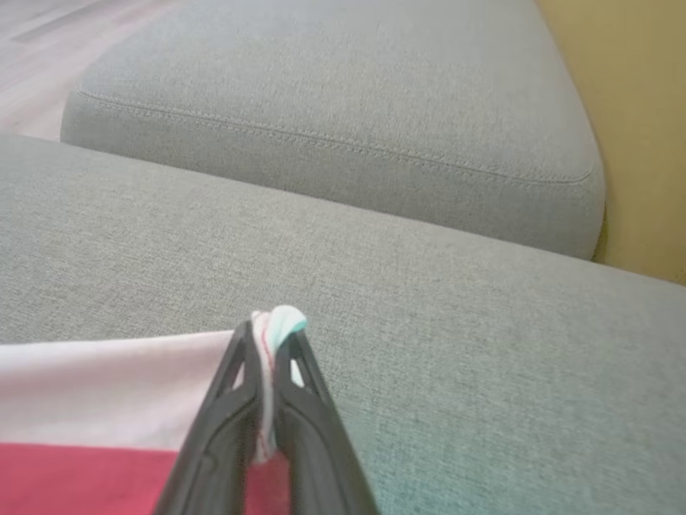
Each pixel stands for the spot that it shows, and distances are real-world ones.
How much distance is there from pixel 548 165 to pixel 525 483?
33.3 centimetres

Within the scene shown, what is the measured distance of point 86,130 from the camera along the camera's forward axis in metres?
0.421

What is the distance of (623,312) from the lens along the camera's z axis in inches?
8.54

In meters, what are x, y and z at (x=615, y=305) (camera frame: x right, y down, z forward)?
(0.125, 0.023, 0.220)

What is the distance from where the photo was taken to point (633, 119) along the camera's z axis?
473 mm

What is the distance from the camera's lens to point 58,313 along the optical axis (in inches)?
6.12

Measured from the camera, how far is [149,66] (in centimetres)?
43.6

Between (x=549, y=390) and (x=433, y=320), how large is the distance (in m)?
0.048

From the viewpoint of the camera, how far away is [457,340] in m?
0.181

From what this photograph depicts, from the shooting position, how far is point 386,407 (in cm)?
15.0

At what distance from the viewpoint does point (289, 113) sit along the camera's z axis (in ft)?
1.335

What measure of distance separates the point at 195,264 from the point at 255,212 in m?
0.054

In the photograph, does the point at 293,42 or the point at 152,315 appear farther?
the point at 293,42

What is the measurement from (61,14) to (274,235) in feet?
6.811

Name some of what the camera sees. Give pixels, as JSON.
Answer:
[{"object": "white hem", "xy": [276, 330]}]

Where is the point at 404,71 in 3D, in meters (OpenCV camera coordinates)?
(0.057, -0.182, 0.456)

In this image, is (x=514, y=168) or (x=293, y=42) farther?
(x=293, y=42)

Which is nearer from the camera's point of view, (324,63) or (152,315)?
(152,315)
